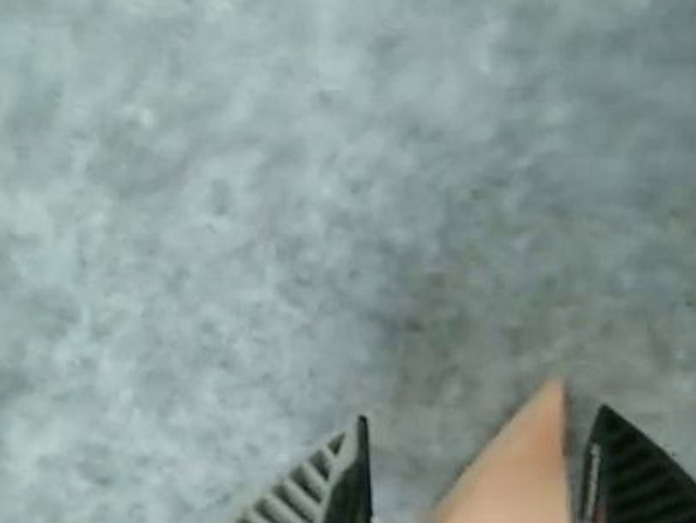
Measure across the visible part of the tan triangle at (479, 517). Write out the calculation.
Physical size ≈ 2.5 cm
Edges: (426, 520), (570, 514)
Size in pixels = √((570 - 426)² + (520 - 514)²) = 144 px
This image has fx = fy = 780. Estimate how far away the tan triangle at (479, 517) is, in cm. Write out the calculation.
Distance from the camera = focal length · physical size / size in pixels = 780 · 2.5 / 144 = 13.5 cm
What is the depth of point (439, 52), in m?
0.12
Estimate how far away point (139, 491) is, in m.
0.13
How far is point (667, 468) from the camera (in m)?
0.11
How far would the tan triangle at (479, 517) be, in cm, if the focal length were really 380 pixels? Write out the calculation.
Distance from the camera = focal length · physical size / size in pixels = 380 · 2.5 / 144 = 6.6 cm
